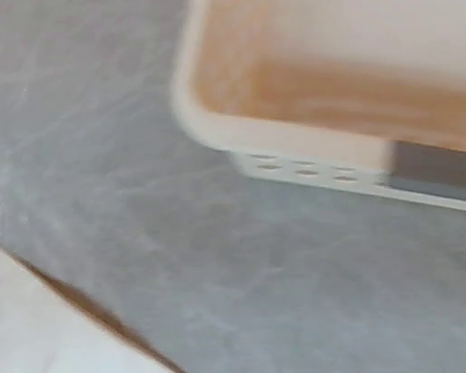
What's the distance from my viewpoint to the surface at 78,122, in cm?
About 28.0 cm from the camera.
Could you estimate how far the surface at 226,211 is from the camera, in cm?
Depth: 25.7 cm.
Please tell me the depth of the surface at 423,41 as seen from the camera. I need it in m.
About 0.263 m.
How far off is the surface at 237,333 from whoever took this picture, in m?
Estimated at 0.243 m.
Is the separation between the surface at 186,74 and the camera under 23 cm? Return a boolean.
true
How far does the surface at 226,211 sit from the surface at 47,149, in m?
Estimated: 0.091 m.
